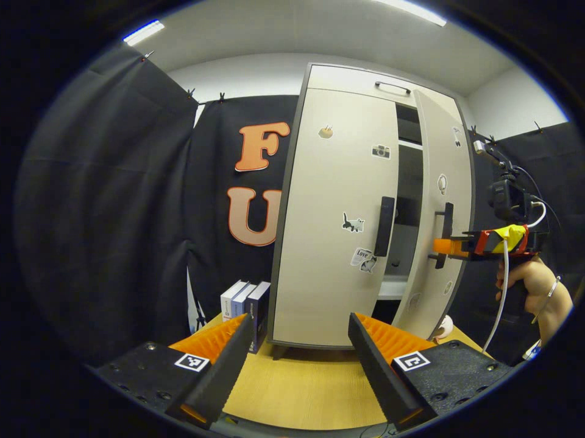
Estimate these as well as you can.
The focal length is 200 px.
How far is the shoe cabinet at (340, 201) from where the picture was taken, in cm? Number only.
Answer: 43.7
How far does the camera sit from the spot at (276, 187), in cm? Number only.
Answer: 96.3
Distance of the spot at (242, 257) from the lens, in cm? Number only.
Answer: 101.4
